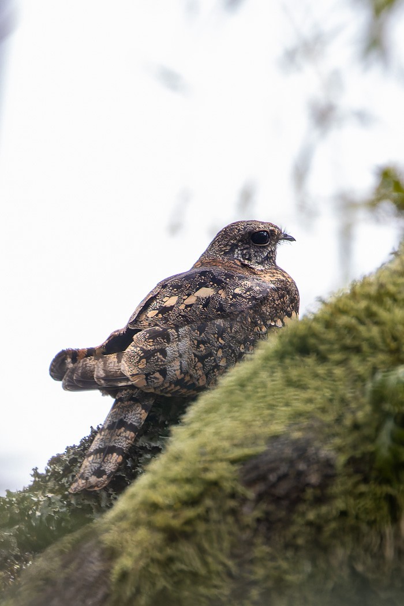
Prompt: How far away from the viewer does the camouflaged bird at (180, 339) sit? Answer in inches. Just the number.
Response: 22.0

